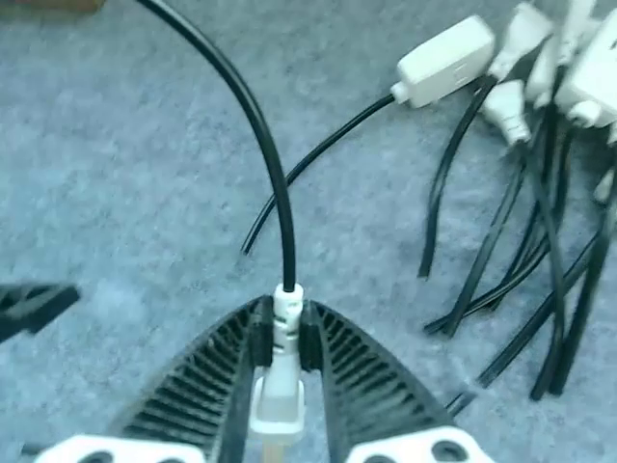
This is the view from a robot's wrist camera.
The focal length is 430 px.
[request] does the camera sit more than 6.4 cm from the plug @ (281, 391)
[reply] Yep.
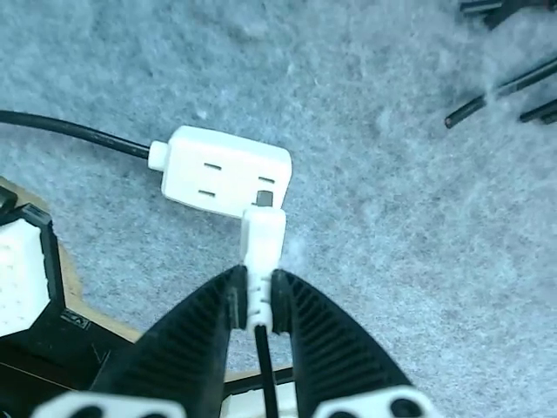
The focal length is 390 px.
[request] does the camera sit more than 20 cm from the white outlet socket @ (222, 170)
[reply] Nope.
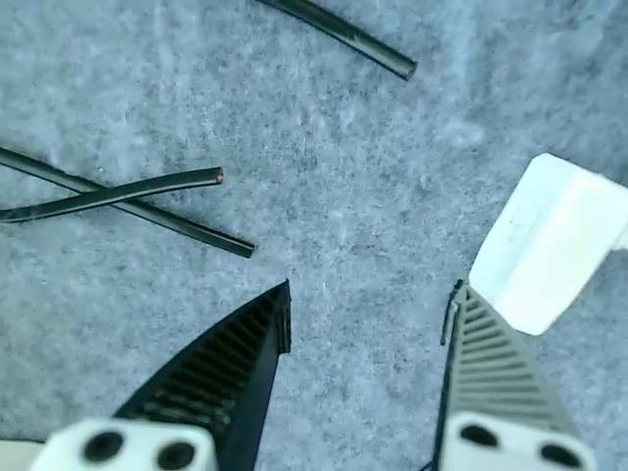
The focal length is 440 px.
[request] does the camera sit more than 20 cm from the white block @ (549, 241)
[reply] Nope.
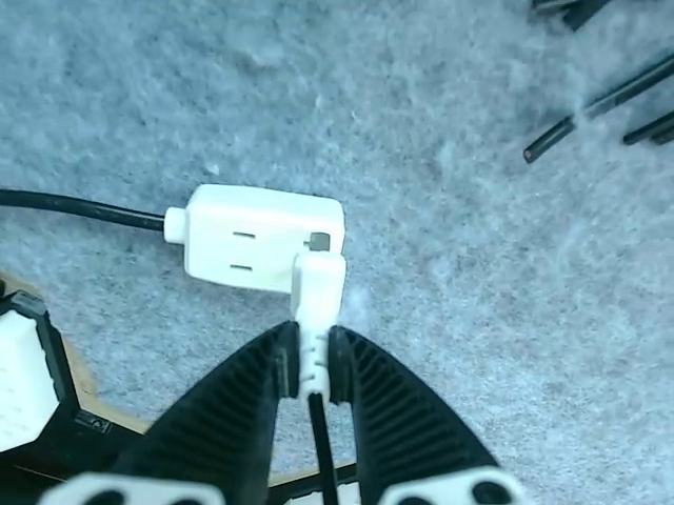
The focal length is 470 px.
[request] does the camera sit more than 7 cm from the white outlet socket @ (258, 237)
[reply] Yep.
